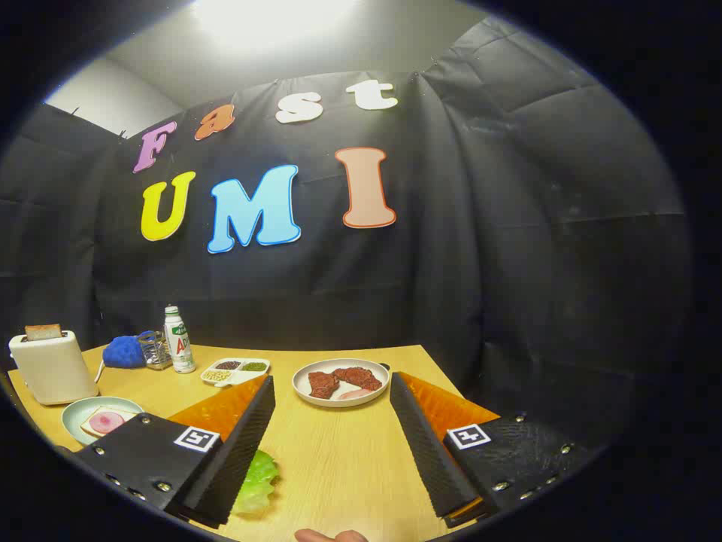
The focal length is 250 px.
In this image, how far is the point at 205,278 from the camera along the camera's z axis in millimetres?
788

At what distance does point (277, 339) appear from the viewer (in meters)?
0.771

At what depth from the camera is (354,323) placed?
77.2cm

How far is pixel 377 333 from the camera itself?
2.524 ft

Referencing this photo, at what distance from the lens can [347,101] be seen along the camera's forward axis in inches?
32.20

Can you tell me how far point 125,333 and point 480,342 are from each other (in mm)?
1546

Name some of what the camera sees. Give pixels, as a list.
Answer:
- cream boxy toaster (54, 367)
- pale green round plate (74, 412)
- crinkled light-green lettuce leaf (256, 482)
- round pink slice (104, 421)

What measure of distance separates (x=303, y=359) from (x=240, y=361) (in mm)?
189

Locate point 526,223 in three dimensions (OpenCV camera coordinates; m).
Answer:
(0.538, -0.176, 0.655)

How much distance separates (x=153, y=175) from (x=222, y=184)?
523 millimetres

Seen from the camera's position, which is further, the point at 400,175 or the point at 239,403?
the point at 400,175

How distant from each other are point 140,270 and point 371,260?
1027 millimetres

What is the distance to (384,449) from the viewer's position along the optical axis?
261mm

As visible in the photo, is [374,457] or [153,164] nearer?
[374,457]

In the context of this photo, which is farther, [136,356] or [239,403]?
[136,356]

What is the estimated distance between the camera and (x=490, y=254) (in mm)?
687

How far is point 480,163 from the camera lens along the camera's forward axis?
0.699 m

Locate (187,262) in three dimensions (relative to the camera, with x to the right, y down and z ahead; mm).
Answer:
(-671, -47, 793)
